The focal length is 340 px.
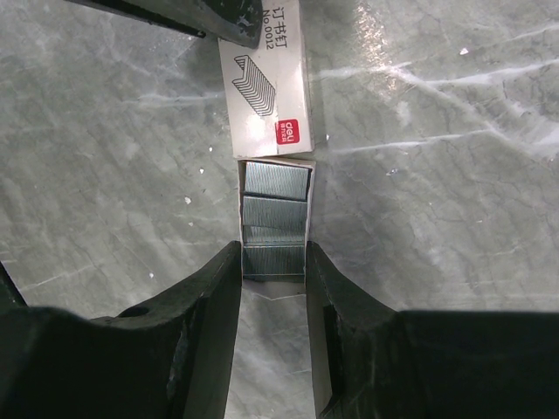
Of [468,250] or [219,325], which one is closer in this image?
[219,325]

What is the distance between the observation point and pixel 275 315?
163 mm

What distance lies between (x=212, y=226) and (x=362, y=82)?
8.9 centimetres

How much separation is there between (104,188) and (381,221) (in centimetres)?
12.9

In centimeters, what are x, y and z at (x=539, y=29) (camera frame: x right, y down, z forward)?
(8.8, -6.2, 11.9)

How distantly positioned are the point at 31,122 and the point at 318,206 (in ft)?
0.465

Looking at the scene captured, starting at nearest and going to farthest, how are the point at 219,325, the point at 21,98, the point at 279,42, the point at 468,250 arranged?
the point at 219,325 → the point at 279,42 → the point at 468,250 → the point at 21,98

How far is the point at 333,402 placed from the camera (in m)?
0.069

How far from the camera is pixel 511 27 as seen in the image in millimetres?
120

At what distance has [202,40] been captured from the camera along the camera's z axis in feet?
0.458

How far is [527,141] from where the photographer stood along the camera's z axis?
127 mm

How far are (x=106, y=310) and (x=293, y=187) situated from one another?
0.406 ft

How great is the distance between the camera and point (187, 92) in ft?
0.478

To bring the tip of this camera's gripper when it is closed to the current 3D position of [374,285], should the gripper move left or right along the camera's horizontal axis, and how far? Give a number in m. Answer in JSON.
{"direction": "right", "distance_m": 0.044}

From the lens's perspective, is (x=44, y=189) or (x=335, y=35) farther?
(x=44, y=189)

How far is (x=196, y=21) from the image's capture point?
8.5cm

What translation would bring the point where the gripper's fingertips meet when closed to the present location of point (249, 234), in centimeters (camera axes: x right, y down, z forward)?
(-1.0, -0.7, -0.7)

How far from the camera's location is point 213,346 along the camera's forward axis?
8.8 centimetres

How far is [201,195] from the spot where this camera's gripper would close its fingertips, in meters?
0.041

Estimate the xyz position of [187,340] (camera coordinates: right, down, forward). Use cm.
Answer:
(-1.9, 2.6, 6.6)

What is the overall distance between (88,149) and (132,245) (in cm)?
5.0

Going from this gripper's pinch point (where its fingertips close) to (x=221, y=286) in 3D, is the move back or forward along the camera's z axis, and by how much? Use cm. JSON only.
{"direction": "back", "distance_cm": 5.2}

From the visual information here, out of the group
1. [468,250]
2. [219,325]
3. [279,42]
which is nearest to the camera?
[219,325]

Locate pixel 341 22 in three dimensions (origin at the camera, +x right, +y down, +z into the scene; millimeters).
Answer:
(21, -70, 129)

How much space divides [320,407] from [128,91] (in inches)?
5.64

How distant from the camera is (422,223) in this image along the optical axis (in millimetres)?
141

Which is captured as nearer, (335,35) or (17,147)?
(335,35)
